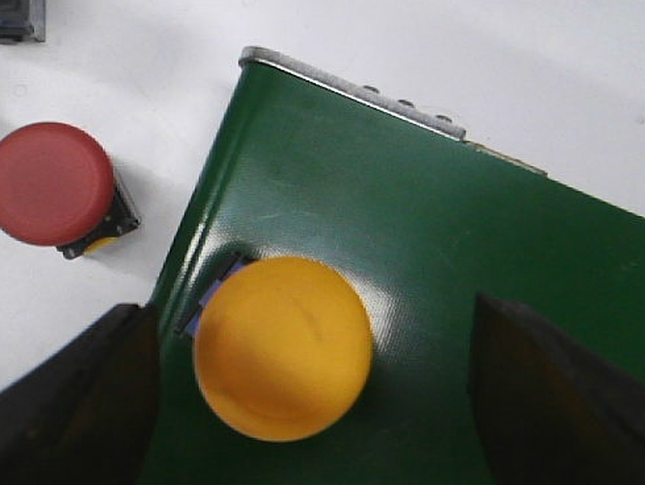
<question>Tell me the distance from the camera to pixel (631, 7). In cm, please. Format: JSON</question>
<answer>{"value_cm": 31.1}</answer>
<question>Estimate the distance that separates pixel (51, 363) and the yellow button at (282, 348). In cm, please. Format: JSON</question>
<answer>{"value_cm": 5.0}</answer>
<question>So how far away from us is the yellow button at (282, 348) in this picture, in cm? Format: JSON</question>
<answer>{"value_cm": 13.2}</answer>
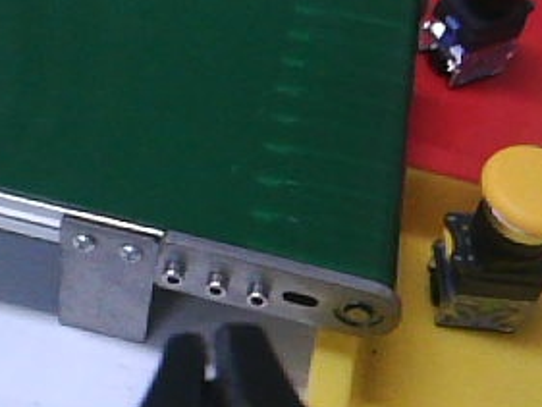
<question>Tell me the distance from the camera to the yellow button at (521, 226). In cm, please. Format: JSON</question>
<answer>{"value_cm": 32.5}</answer>
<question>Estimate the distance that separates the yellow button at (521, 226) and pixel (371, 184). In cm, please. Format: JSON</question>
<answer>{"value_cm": 5.1}</answer>
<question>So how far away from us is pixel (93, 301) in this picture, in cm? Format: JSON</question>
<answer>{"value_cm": 33.9}</answer>
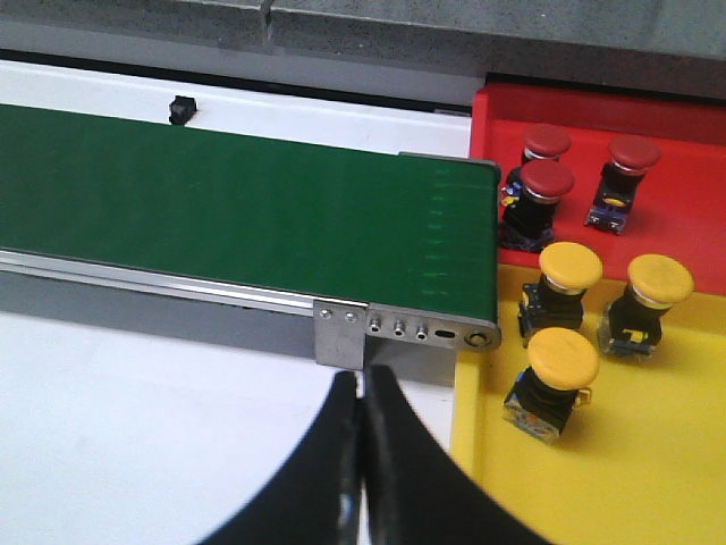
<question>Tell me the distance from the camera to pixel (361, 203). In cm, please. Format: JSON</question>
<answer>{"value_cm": 39.5}</answer>
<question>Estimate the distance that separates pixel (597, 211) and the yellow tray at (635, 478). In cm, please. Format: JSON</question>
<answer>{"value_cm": 21.7}</answer>
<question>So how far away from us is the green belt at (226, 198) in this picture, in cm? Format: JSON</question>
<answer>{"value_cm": 39.6}</answer>
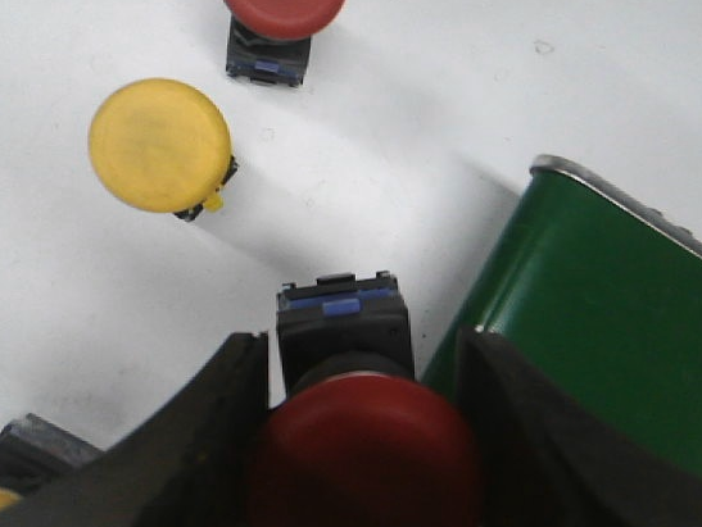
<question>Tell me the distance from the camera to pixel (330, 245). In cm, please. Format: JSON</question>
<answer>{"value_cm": 26.4}</answer>
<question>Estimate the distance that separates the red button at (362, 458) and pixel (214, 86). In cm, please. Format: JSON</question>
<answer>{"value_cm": 19.1}</answer>
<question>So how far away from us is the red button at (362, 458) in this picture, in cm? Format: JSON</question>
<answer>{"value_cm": 10.0}</answer>
